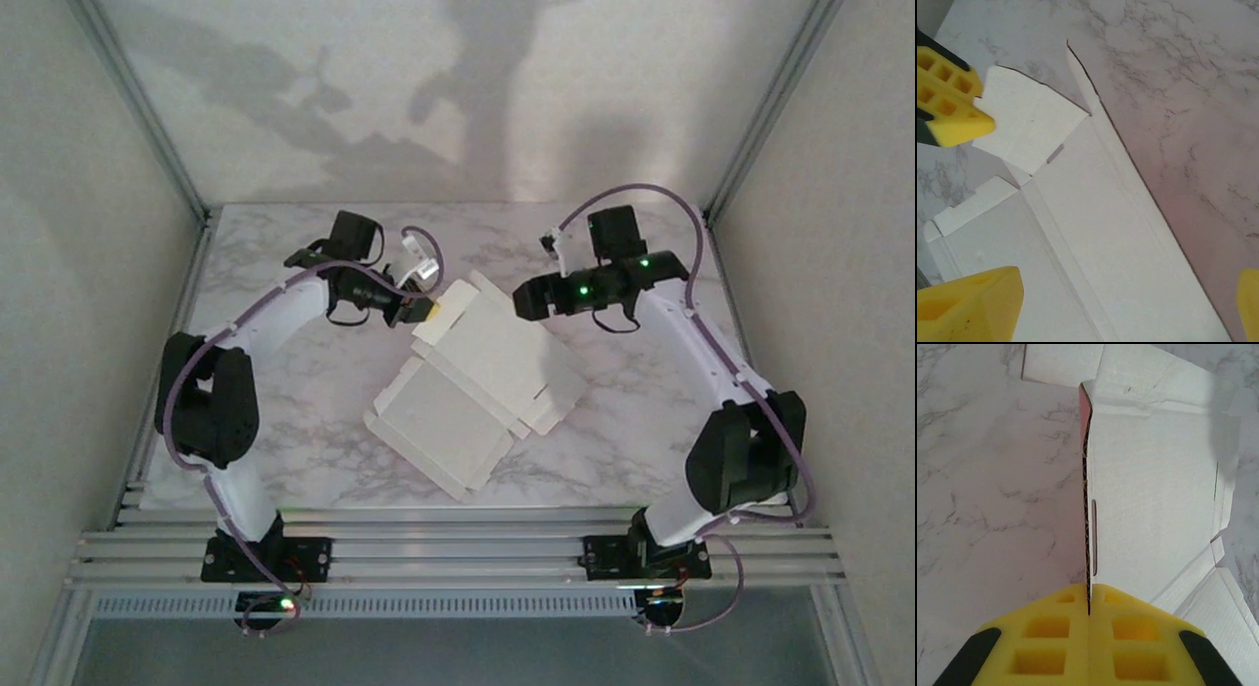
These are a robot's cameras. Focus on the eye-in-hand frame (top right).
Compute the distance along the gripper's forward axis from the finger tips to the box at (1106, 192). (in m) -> 0.095 m
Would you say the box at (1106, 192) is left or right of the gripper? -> left
